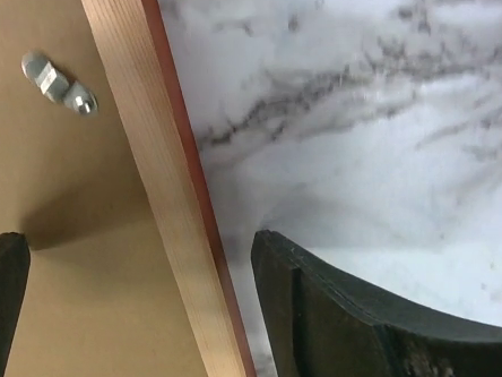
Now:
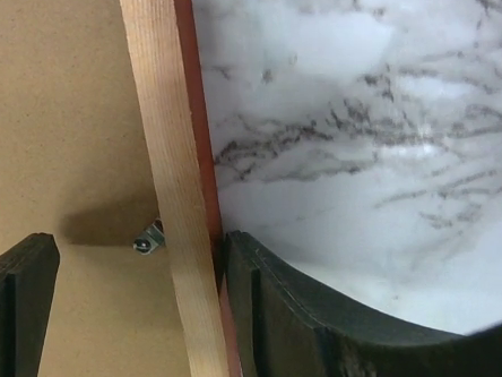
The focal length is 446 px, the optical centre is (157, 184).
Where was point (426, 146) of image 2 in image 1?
[467, 76]
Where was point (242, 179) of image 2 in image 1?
[274, 140]
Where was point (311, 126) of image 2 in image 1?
[344, 72]
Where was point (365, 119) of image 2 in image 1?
[401, 56]
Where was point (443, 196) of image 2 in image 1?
[486, 126]
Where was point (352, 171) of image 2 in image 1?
[389, 114]
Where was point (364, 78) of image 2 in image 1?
[398, 12]
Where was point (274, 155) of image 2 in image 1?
[306, 109]
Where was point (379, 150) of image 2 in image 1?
[417, 87]
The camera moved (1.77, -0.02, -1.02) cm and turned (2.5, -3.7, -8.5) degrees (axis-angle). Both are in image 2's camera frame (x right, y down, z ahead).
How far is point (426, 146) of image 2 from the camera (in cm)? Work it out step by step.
Same point in image 1: (467, 76)
Lens distortion: small
Corrected for the turn = (467, 76) rotated by (-2.5, 3.7, 8.5) degrees = (521, 142)
Disparity in x = 521 − 426 = 95 px
Pixels from centre = 521 − 157 = 364 px
Depth = (focal length × move right − pixels from centre × move ahead) / disparity = (446 × 1.77 − 364 × (-1.02)) / 95 = (789.42 − (-371.28)) / 95 = 1160.7 / 95 = 12.2 cm
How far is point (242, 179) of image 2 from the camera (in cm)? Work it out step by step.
Same point in image 1: (274, 140)
Lens distortion: small
Corrected for the turn = (274, 140) rotated by (-2.5, 3.7, 8.5) degrees = (309, 179)
Disparity in x = 309 − 242 = 67 px
Pixels from centre = 309 − 157 = 152 px
Depth = (focal length × move right − pixels from centre × move ahead) / disparity = (446 × 1.77 − 152 × (-1.02)) / 67 = (789.42 − (-155.04)) / 67 = 944.46 / 67 = 14.1 cm
